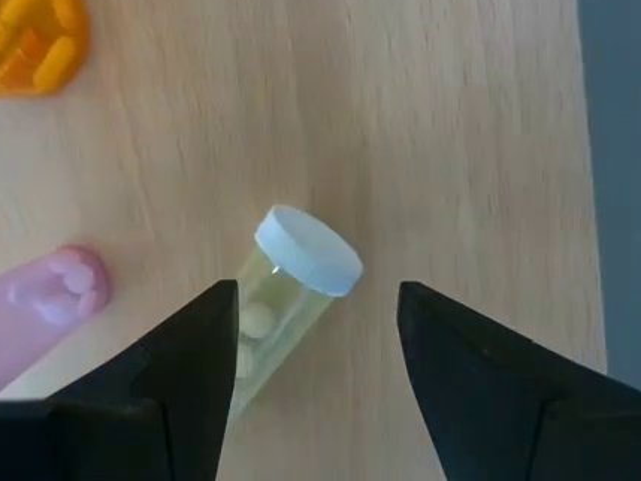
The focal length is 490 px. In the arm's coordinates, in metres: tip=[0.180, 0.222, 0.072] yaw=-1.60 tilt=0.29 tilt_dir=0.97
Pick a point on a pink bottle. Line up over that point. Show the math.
Pink bottle: pixel (3, 315)
Spot straight below the gripper: (321, 299)
Offset right in the image ≈ -0.064 m
Offset up in the image ≈ 0.000 m
Image right, in the arm's axes = (cos(yaw), sin(yaw)) = (cos(-1.60), sin(-1.60)) = (-0.029, -1.000)
Image up, in the arm's axes = (-sin(yaw), cos(yaw)) = (1.000, -0.029)
Move = offset right × image right + offset up × image up = -0.064 × (-0.029, -1.000) + 0.000 × (1.000, -0.029) = (0.002, 0.064) m
Target = tip + move = (0.180, 0.222) + (0.002, 0.064) = (0.182, 0.286) m
Length of the move = √(0.002² + 0.064²) = 0.064 m
Lined up before moving (within 0.02 m)? 0.064 ≥ 0.02, so no
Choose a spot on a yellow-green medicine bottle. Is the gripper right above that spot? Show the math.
Yellow-green medicine bottle: pixel (275, 309)
Spot straight below the gripper: (321, 299)
Offset right in the image ≈ -0.015 m
Offset up in the image ≈ -0.009 m
Image right, in the arm's axes = (cos(yaw), sin(yaw)) = (cos(-1.60), sin(-1.60)) = (-0.029, -1.000)
Image up, in the arm's axes = (-sin(yaw), cos(yaw)) = (1.000, -0.029)
Move = offset right × image right + offset up × image up = -0.015 × (-0.029, -1.000) + (-0.009) × (1.000, -0.029) = (-0.009, 0.015) m
Target = tip + move = (0.180, 0.222) + (-0.009, 0.015) = (0.171, 0.237) m
Length of the move = √((-0.009)² + 0.015²) = 0.017 m
Lined up (within 0.02 m)? 0.017 < 0.02, so yes
